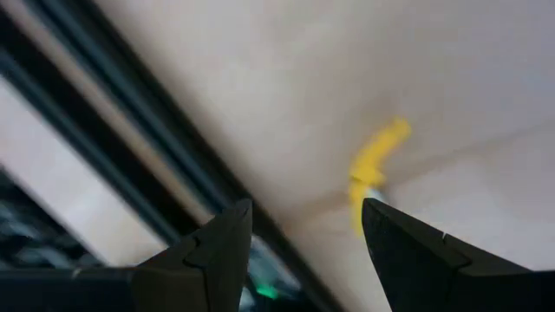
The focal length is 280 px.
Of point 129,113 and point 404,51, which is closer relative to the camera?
point 404,51

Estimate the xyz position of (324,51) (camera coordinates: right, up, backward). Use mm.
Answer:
(20, 47, -123)

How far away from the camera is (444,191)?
0.142m

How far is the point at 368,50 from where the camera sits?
0.118 m

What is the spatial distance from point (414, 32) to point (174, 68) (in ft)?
0.370

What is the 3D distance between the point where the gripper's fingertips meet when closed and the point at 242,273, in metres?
0.034

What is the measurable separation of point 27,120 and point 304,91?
0.563 feet

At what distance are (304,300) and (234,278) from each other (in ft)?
0.367

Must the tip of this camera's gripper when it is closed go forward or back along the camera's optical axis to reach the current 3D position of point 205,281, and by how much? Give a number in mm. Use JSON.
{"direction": "back", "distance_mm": 49}

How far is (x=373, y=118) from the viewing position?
0.435 feet

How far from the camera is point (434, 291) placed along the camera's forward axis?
64mm

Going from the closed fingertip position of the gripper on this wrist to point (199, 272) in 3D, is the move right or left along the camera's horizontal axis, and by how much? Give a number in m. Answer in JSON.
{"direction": "left", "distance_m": 0.027}

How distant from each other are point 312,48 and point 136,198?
0.459 feet

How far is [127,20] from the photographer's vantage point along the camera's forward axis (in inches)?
5.41

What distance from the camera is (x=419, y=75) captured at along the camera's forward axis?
11.8 cm

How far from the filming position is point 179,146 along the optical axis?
14.9 cm

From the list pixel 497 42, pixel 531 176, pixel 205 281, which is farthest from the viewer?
pixel 531 176

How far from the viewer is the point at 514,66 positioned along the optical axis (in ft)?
0.355

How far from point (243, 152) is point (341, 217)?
69 mm

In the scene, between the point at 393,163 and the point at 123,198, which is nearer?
the point at 393,163

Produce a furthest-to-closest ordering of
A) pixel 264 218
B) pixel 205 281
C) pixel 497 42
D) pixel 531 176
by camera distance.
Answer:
pixel 264 218 > pixel 531 176 > pixel 497 42 > pixel 205 281

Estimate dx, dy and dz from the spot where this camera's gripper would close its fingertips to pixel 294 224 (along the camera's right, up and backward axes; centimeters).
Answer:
(-0.1, -2.3, -7.0)

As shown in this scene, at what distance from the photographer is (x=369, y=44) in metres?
0.117

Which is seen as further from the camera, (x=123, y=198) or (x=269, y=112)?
(x=123, y=198)

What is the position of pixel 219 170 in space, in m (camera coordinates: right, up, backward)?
(-0.034, -0.006, -0.161)

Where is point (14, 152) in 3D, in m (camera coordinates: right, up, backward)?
(-0.190, 0.005, -0.199)

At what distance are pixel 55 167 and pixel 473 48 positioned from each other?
249 mm
